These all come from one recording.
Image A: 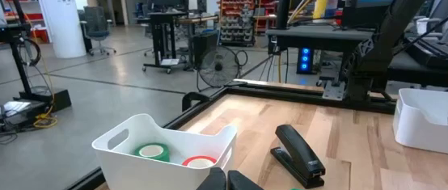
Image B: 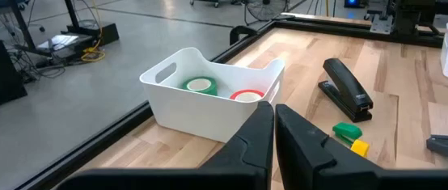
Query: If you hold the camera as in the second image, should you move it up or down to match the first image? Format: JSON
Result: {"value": "up"}
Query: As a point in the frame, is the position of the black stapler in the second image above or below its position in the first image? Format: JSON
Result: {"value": "above"}
